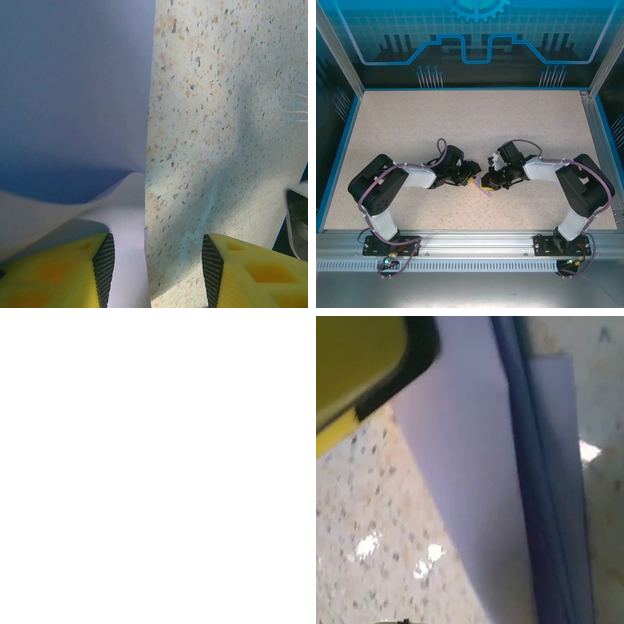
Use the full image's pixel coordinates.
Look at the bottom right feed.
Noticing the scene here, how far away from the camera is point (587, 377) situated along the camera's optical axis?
77 millimetres

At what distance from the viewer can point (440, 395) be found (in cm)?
10.0

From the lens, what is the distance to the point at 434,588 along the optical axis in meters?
0.129

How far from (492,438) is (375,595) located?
3.48 inches

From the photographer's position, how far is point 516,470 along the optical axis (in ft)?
0.307

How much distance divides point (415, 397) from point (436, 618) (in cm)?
6.8

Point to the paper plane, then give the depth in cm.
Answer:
(489, 489), 10.0 cm

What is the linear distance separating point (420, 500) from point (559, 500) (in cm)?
4.2

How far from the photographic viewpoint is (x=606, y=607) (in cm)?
9.1

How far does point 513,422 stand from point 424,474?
3.3 centimetres

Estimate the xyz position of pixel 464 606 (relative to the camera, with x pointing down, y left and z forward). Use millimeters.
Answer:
(37, 2, 122)

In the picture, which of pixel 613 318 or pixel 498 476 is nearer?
pixel 613 318

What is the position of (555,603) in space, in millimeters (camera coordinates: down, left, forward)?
(29, -18, 99)

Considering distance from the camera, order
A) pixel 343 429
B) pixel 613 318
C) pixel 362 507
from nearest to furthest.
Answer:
pixel 613 318, pixel 343 429, pixel 362 507

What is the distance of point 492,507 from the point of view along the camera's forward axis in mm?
102

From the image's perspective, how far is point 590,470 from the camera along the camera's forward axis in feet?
0.271

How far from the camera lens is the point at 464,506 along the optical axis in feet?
0.354

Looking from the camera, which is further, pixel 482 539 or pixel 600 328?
pixel 482 539
